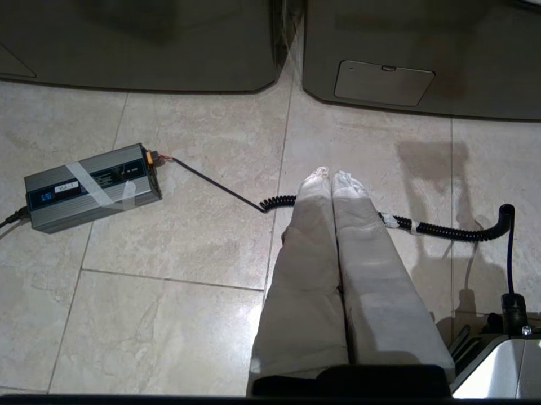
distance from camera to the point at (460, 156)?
701 millimetres
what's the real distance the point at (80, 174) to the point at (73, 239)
122 millimetres
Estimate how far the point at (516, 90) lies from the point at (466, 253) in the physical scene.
298 millimetres
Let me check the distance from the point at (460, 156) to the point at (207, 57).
509 millimetres
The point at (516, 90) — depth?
611 millimetres
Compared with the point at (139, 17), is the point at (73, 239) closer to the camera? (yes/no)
No
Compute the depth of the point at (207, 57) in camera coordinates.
642 millimetres
